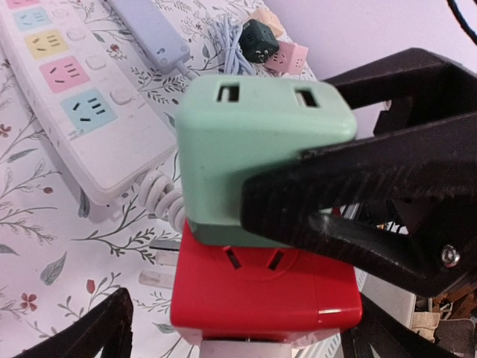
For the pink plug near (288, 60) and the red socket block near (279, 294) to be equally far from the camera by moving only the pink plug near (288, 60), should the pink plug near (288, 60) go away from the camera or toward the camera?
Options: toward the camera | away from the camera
toward the camera
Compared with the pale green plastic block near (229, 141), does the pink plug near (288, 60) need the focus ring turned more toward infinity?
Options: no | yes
yes
